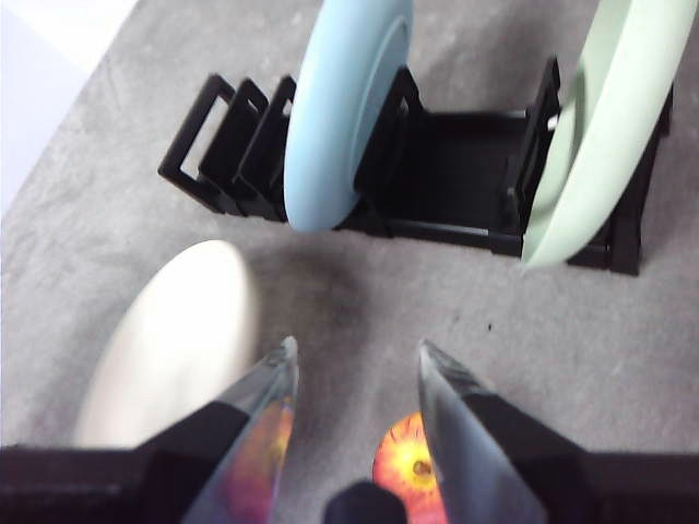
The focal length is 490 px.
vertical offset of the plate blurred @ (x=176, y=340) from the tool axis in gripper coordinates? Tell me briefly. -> Move 137 mm down.
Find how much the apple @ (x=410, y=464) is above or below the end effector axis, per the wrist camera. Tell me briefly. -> I'd say 125 mm down.
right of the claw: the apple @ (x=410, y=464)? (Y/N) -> Y
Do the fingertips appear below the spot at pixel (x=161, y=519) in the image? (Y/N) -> N.
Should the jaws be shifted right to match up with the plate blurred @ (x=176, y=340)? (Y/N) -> N
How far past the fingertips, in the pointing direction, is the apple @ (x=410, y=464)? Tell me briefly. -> 91 mm ahead.
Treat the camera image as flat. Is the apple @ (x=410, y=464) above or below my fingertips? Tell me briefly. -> In the camera image, the apple @ (x=410, y=464) is below the fingertips.
